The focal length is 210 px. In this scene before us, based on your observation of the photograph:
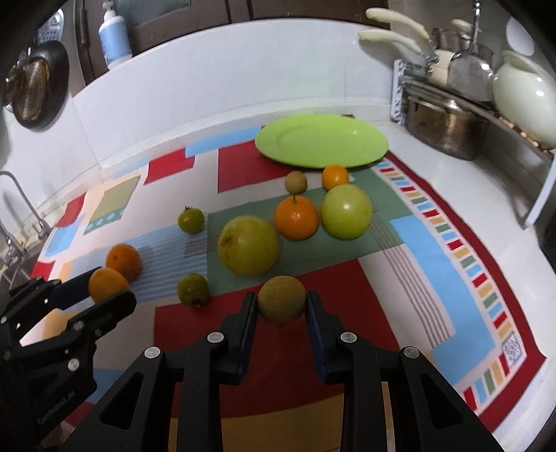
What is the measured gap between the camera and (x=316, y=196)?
0.799ft

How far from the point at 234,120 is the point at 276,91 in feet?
0.349

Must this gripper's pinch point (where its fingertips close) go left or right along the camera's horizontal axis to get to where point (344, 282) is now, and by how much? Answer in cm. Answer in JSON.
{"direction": "right", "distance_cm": 5.1}

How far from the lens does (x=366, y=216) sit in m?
0.176

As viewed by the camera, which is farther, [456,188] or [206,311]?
[456,188]

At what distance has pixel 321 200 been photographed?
9.38 inches

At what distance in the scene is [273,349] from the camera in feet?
0.452

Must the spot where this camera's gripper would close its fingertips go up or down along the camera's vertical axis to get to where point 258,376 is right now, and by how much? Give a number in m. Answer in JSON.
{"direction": "down", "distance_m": 0.058}

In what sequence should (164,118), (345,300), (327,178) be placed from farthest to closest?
1. (164,118)
2. (327,178)
3. (345,300)

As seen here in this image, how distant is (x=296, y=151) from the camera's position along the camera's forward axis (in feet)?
1.030

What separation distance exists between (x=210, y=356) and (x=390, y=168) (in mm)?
316

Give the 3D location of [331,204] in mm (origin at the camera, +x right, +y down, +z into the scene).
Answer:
(44, -30, 181)

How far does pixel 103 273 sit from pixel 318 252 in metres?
0.175

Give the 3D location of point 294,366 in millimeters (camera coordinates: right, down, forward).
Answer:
(9, 88, 128)

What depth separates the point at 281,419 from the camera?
4.02 inches

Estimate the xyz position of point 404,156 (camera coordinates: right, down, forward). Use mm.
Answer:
(211, -141, 303)

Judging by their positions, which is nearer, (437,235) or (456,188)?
(437,235)

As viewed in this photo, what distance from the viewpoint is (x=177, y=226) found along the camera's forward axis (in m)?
0.237

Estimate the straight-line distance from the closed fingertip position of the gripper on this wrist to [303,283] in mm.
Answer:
46

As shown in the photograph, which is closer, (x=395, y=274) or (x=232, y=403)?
(x=232, y=403)

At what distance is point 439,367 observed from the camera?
0.105 metres

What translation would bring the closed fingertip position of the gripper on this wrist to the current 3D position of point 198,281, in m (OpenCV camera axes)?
(-0.065, -0.003, 0.026)

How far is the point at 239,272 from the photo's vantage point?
0.531 ft

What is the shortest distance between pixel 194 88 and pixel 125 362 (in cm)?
44.3

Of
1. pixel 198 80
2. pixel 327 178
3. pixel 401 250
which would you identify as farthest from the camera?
pixel 198 80

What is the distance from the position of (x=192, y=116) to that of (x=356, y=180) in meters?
0.341

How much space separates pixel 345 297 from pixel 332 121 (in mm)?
357
